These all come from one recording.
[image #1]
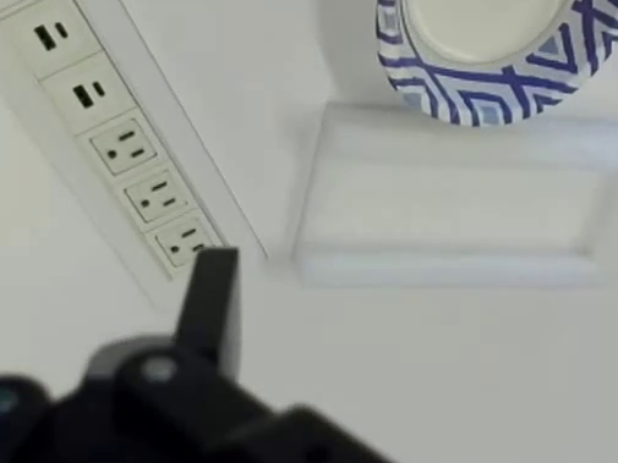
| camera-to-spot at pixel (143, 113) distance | 489 millimetres. |
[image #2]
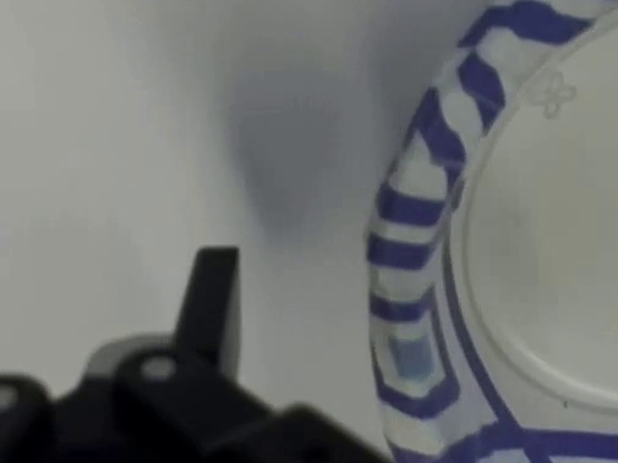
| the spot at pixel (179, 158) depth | 178 millimetres. |
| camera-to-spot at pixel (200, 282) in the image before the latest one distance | 141 millimetres. |
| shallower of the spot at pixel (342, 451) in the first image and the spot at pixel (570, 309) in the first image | The spot at pixel (342, 451) in the first image. |
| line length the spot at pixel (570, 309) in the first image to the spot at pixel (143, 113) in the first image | 351 millimetres. |
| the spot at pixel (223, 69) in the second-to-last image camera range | 487 millimetres. |
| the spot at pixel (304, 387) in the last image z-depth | 205 millimetres. |
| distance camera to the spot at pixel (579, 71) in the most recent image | 180 millimetres. |
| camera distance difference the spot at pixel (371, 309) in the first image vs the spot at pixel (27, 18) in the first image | 169 millimetres. |
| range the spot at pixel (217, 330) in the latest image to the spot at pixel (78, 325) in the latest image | 72 millimetres. |
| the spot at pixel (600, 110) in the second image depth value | 183 millimetres. |
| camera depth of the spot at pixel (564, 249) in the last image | 194 millimetres. |
